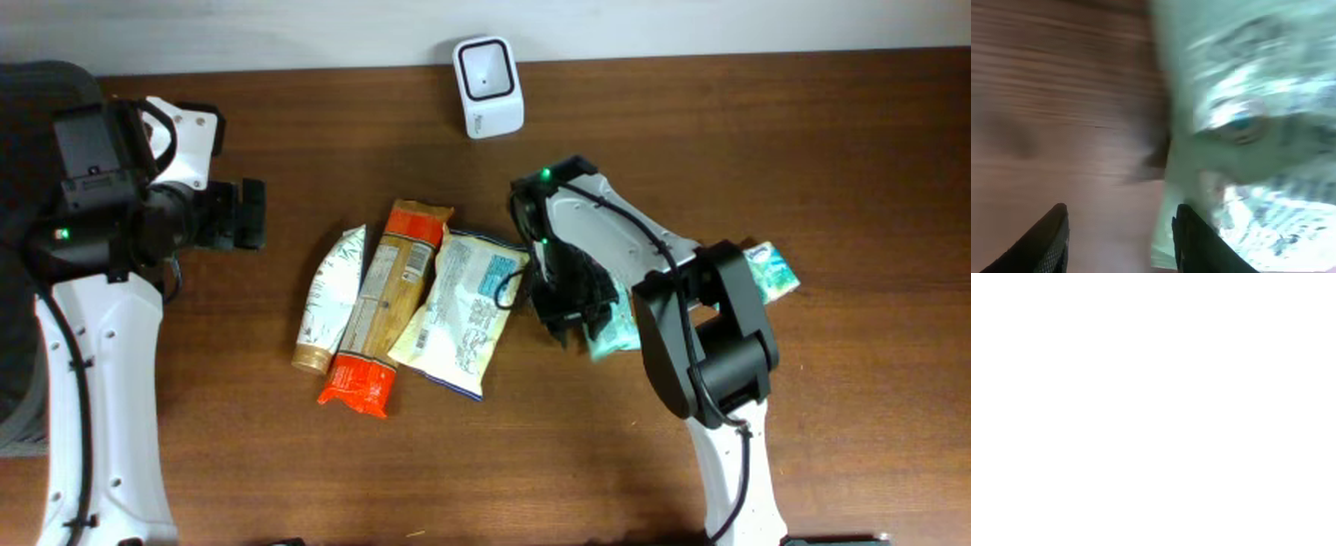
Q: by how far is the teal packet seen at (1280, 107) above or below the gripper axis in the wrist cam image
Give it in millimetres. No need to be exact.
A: 39 millimetres up
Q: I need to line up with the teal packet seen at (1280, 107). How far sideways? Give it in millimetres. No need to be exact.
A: 46 millimetres to the right
